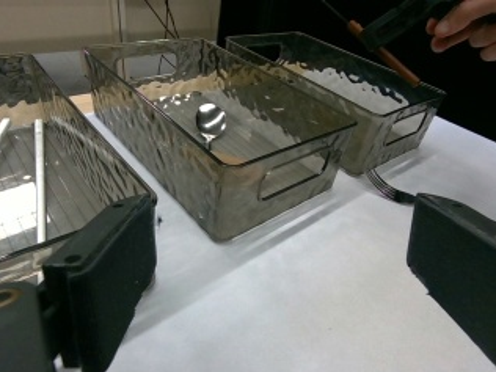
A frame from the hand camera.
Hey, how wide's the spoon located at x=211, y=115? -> 0.032 m
